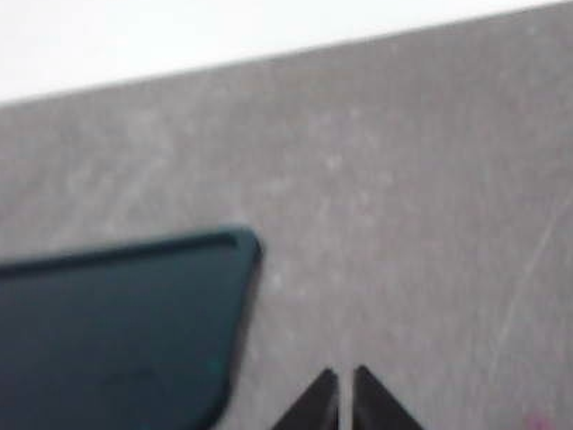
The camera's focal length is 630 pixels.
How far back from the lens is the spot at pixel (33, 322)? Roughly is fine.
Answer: around 380 mm
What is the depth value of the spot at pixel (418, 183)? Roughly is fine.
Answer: around 418 mm
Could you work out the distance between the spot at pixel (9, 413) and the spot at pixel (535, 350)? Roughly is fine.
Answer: around 249 mm
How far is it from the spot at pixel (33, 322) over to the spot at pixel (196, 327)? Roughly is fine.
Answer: around 107 mm
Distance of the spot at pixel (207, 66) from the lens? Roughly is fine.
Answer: around 731 mm
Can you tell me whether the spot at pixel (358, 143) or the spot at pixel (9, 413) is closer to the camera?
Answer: the spot at pixel (9, 413)
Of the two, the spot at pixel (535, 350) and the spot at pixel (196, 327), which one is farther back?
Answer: the spot at pixel (196, 327)
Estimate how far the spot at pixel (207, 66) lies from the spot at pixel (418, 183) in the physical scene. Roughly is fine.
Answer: around 387 mm
